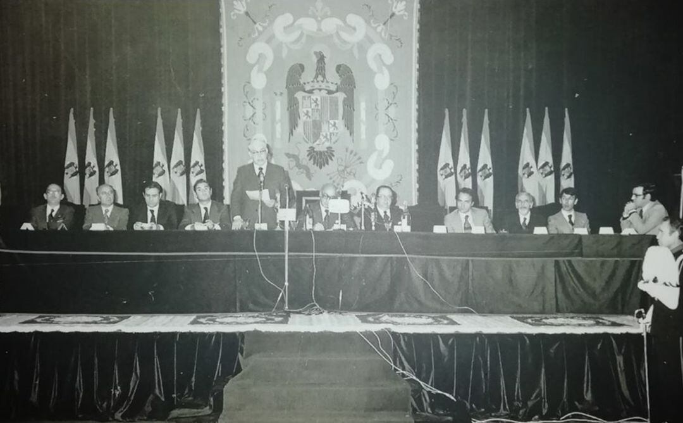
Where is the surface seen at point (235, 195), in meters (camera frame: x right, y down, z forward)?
(-1.13, -0.17, 5.54)

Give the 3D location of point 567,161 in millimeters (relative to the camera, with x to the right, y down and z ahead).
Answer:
(2975, -653, 6824)

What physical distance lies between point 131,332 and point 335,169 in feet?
12.0

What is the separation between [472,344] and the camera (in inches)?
152

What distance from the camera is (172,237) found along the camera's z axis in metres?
3.99

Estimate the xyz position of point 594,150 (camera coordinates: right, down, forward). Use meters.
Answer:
(3.42, -0.82, 7.00)

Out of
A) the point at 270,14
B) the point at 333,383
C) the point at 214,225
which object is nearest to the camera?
the point at 333,383

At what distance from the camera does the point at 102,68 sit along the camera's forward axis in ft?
22.2

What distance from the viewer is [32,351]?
3727 mm

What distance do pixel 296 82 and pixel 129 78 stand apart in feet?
7.18

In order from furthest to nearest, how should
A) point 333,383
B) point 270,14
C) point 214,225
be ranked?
point 270,14 → point 214,225 → point 333,383

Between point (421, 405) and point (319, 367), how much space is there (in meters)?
0.84

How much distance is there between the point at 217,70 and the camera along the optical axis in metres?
6.74

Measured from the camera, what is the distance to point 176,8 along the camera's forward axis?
675cm

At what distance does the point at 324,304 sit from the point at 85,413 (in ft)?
6.26

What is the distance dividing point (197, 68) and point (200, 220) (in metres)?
2.41

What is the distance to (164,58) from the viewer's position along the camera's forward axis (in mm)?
6770

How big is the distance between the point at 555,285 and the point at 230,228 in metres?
3.14

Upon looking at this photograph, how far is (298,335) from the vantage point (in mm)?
3723

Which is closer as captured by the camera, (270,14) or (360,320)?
(360,320)

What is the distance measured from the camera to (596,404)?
3850 mm

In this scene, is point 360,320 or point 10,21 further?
point 10,21

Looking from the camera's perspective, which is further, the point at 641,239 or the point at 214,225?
the point at 214,225
